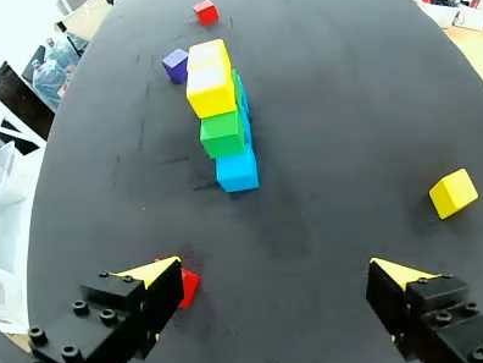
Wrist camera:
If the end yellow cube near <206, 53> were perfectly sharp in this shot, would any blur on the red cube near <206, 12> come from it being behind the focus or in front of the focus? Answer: behind the focus
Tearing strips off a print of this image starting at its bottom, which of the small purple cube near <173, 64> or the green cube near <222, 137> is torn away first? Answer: the green cube
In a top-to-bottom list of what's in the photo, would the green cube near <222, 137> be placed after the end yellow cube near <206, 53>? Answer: yes
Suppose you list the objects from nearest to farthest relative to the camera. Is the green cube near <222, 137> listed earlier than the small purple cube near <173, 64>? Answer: yes
